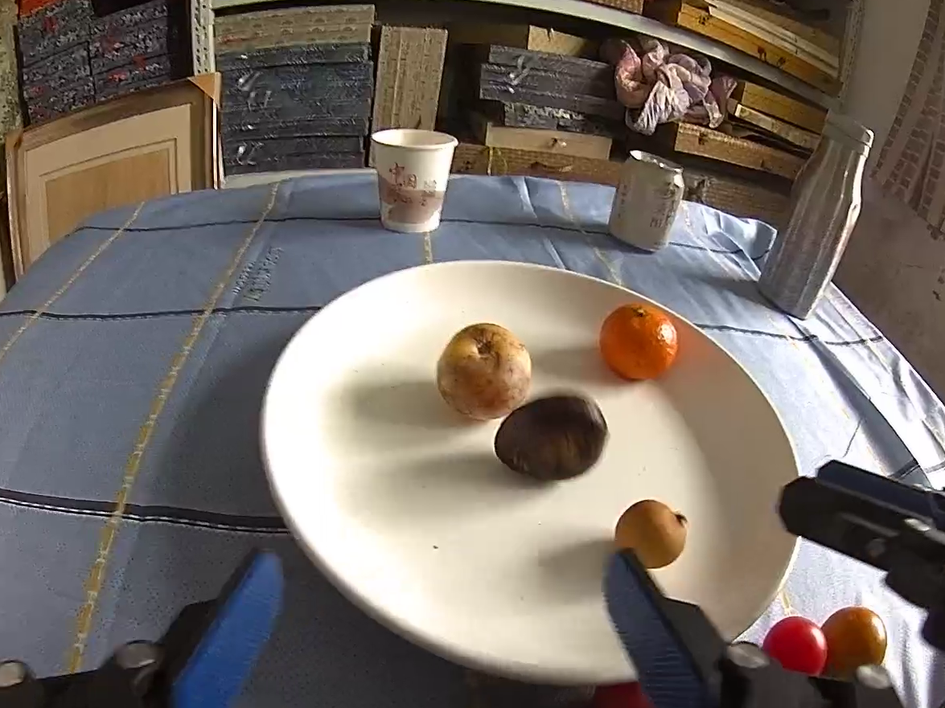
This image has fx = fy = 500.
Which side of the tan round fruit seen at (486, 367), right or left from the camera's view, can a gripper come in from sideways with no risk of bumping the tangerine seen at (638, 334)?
left
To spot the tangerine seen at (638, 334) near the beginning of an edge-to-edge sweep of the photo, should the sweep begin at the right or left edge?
right
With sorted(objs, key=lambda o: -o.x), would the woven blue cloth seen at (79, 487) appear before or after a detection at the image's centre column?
after
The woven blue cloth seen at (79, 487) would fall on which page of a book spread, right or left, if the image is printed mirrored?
right
